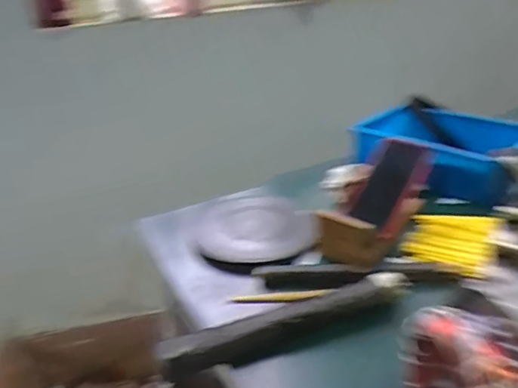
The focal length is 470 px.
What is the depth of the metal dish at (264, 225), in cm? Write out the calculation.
Endpoints: (196, 236), (317, 223)
Real size ≈ 18.7 cm
Apparent size = √((317 − 196)² + (236 − 223)²) = 122 px
Distance from the camera = focal length × real size ÷ apparent size = 470 × 18.7 ÷ 122 = 72.0 cm
